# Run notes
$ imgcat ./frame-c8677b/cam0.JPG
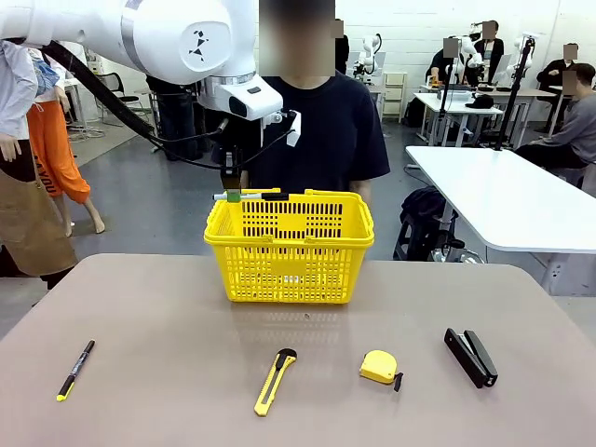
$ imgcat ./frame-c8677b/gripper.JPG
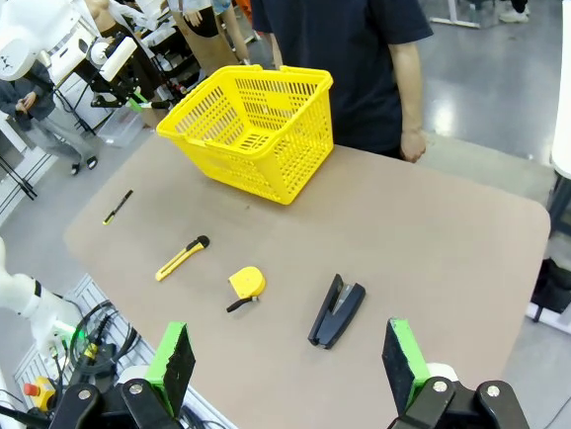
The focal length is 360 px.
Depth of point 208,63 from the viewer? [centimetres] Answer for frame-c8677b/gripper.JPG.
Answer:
214.3
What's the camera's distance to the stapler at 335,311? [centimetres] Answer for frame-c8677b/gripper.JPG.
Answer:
54.1
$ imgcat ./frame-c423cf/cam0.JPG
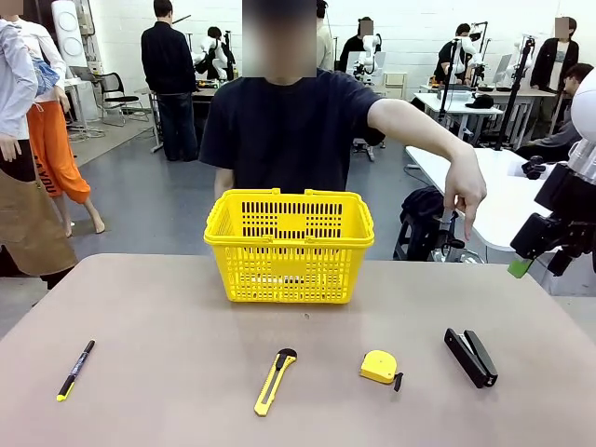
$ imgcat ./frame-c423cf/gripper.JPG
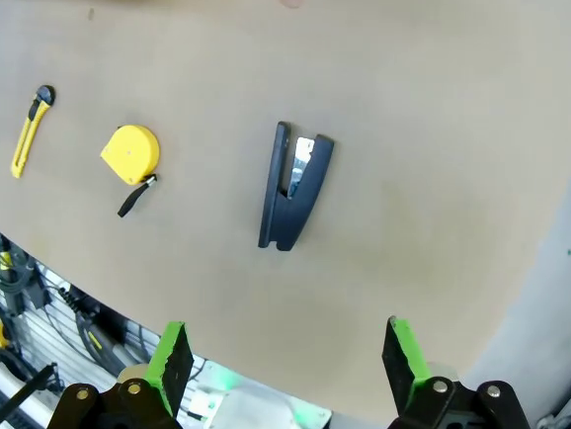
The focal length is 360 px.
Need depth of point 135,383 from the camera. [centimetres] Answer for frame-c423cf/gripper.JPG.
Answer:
9.0
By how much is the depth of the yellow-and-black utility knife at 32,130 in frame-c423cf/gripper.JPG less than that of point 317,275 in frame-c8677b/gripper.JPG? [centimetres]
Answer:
23.4
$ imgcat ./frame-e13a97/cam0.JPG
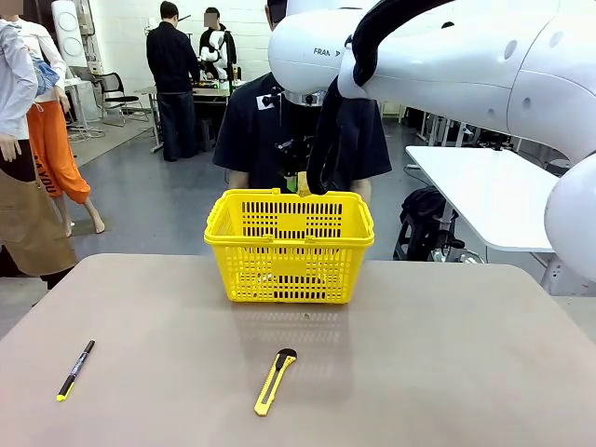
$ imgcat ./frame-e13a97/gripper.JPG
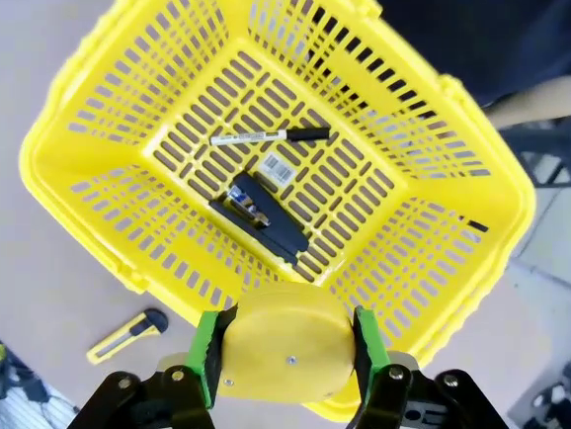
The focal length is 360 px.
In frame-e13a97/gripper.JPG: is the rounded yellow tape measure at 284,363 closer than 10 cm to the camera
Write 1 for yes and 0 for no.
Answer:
0
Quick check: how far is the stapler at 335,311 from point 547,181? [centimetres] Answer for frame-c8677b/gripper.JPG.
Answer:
173.5
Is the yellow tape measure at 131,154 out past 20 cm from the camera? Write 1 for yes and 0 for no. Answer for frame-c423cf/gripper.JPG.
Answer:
1
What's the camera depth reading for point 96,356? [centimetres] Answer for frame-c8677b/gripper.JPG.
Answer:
82.8
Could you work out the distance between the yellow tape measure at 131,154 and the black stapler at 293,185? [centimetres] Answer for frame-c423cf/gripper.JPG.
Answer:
17.7
